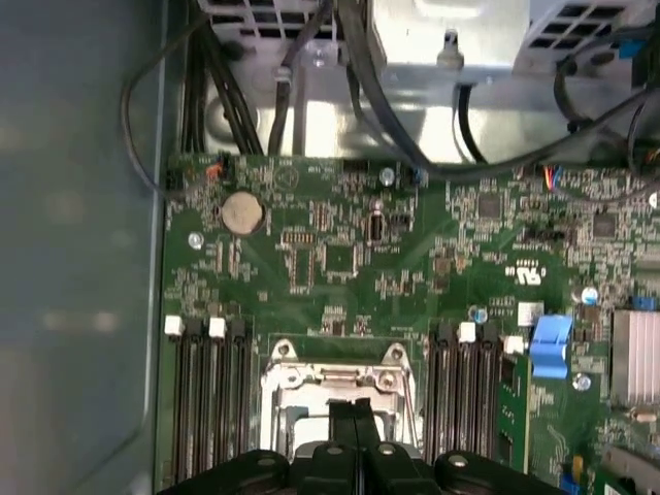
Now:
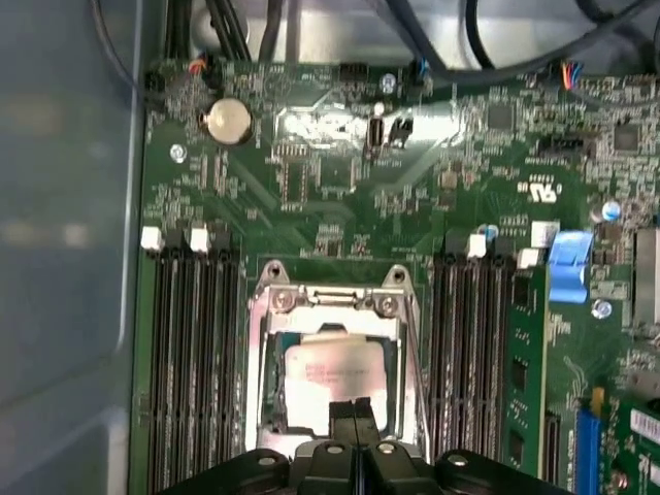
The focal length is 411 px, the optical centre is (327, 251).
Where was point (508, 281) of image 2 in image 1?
[496, 360]
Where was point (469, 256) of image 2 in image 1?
[461, 341]
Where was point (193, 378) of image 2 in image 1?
[210, 447]
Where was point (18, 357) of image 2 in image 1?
[65, 458]
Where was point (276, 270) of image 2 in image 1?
[286, 348]
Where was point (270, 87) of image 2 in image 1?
[279, 179]
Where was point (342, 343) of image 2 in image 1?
hidden
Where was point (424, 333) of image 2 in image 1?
[420, 404]
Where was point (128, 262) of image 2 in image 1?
[151, 340]
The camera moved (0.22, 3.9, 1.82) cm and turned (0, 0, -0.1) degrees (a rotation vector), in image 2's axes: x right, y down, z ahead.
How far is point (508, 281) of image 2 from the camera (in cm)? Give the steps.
Match in image 1: (496, 360)
Lens distortion: small
With the camera's turn undone = (496, 360) rotated by (0, 0, 0.1) degrees = (496, 360)
Disparity in y = 360 - 281 = 79 px
Pixels from centre = 360 - 251 = 109 px
Depth = (focal length * move down - pixels from centre * move ahead) / disparity = (411 * 3.9 - 109 * 1.82) / 79 = (1602.9 - 198.38) / 79 = 1404.52 / 79 = 17.8 cm
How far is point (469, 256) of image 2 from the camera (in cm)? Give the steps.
Match in image 1: (461, 341)
Lens distortion: small
With the camera's turn undone = (461, 341) rotated by (0, 0, 0.1) degrees = (461, 341)
Disparity in y = 341 - 256 = 85 px
Pixels from centre = 341 - 251 = 90 px
Depth = (focal length * move down - pixels from centre * move ahead) / disparity = (411 * 3.9 - 90 * 1.82) / 85 = (1602.9 - 163.8) / 85 = 1439.1 / 85 = 16.9 cm
